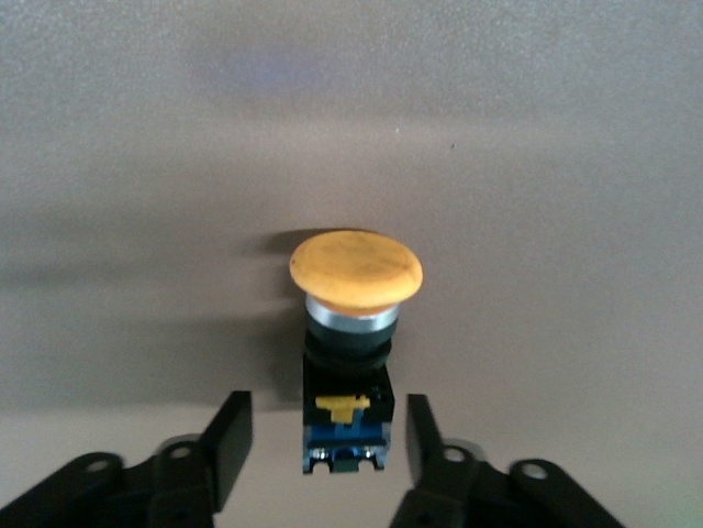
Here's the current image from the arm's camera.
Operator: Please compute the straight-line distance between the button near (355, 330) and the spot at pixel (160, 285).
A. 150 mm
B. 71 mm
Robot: B
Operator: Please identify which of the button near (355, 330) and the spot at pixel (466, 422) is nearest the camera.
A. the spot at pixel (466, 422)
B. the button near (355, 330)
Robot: B
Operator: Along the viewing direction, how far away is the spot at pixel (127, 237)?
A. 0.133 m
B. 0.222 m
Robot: A
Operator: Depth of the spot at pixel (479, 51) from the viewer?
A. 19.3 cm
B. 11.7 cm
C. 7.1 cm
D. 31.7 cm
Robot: B
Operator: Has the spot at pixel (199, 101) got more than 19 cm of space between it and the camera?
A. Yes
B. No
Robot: B
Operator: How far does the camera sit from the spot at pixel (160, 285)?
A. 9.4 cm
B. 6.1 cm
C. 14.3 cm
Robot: C
